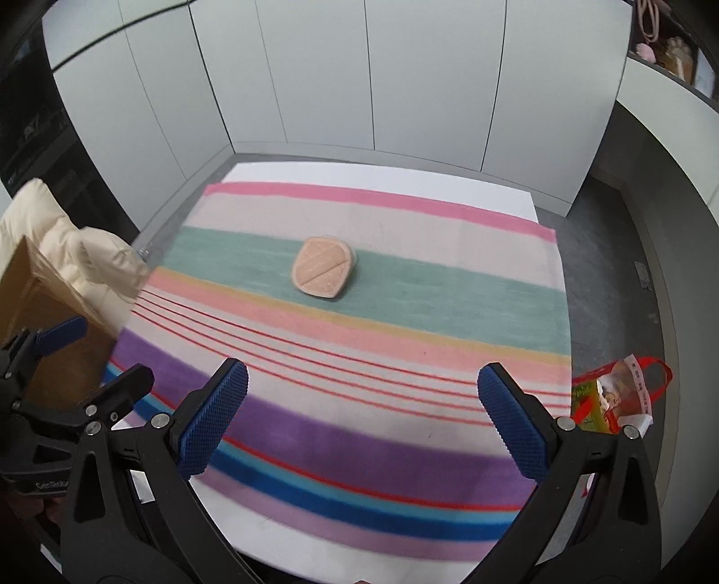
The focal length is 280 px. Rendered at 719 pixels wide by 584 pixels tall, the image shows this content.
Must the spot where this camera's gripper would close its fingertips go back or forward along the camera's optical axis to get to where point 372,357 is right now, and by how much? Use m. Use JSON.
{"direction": "forward", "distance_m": 0.127}

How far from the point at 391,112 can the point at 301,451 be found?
3.670ft

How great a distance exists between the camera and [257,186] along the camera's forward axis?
423mm

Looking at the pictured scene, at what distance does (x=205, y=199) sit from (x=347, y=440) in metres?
0.444

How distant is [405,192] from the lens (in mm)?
384

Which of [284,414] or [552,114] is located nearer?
[284,414]

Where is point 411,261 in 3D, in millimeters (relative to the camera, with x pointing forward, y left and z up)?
(315, -59, 26)

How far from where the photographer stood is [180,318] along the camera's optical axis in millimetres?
292

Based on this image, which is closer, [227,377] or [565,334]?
[227,377]

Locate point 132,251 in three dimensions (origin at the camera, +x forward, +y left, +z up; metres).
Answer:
(0.333, 0.367, 0.052)

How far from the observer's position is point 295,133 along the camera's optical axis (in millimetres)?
1189

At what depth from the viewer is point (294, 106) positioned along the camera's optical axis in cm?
105.3

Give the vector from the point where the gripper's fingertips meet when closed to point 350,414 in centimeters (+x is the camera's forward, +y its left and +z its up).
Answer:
(9.7, 1.0, -8.0)

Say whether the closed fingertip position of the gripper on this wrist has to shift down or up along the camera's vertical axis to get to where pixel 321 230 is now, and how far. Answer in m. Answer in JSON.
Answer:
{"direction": "up", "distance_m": 0.105}

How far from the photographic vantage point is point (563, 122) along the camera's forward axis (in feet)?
2.159

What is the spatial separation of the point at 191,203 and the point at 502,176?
147.4 centimetres

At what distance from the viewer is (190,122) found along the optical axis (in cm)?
104.0

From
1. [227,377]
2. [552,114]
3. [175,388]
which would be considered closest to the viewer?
[227,377]

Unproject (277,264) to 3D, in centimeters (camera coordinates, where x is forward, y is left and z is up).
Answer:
(32.6, 10.1, 2.3)

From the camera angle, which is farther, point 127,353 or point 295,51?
point 295,51

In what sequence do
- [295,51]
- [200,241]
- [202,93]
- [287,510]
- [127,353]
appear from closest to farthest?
[287,510], [127,353], [200,241], [295,51], [202,93]

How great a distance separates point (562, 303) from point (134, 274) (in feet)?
1.993

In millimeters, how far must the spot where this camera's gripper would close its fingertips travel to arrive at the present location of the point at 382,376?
127

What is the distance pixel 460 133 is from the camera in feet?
2.969

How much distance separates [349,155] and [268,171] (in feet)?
2.805

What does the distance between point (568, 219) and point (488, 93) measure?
2.157 ft

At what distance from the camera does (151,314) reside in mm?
298
